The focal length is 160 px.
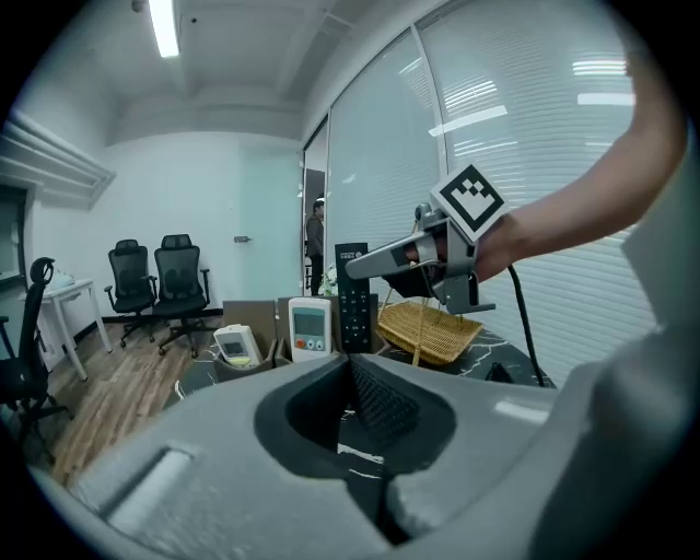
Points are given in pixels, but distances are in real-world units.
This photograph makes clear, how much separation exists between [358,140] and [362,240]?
721mm

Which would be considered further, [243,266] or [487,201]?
[243,266]

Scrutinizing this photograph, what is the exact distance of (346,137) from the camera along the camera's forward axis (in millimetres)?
1073

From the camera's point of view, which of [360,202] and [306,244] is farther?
[306,244]

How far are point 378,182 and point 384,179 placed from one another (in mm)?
45

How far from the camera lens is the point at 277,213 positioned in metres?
2.028

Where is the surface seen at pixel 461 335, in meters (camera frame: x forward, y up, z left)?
(0.367, -0.153, -0.287)

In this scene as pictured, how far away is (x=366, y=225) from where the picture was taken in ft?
3.184

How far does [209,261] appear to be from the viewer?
5.499 ft

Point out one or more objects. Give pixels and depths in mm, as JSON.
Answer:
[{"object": "slim black remote control", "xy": [353, 298], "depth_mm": 209}]

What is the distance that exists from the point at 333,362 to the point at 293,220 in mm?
2351

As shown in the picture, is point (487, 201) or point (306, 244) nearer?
point (487, 201)

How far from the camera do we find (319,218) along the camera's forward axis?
2225mm

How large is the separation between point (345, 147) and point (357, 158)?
24.9 centimetres

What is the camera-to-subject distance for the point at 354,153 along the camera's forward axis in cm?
100.6

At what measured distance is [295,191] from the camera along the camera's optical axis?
210.2 cm

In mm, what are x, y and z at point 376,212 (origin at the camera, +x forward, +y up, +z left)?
(886, 356, -150)

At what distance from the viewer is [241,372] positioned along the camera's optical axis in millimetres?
174
